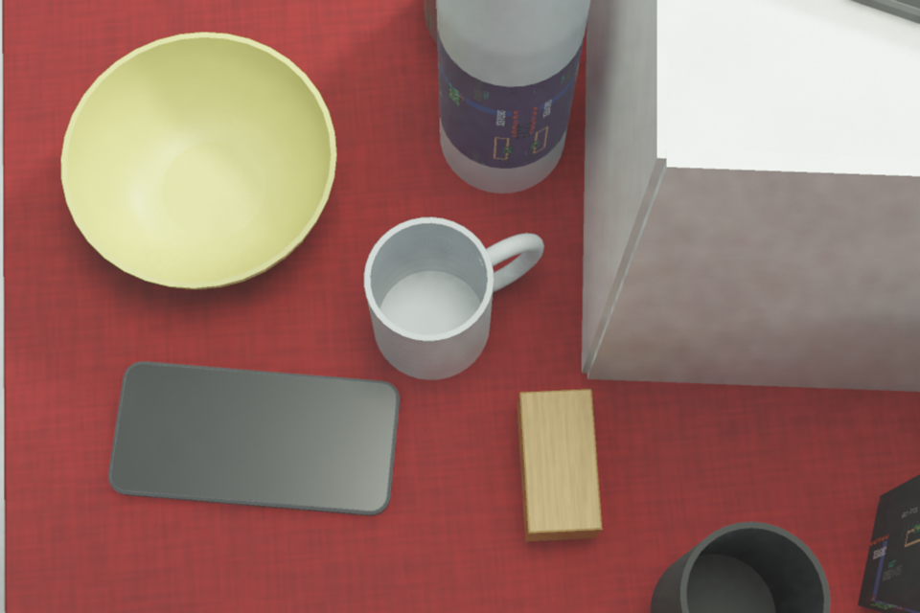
The depth of the phone at x=255, y=438 is 816mm.
Relative to the camera, the mug at x=438, y=293 sits at a depth of 845mm.
From the viewpoint of this photo, pixel x=484, y=265 is 770mm away.
The actual distance between the bowl at x=198, y=160 and the phone at x=255, y=438 is close to 176mm.
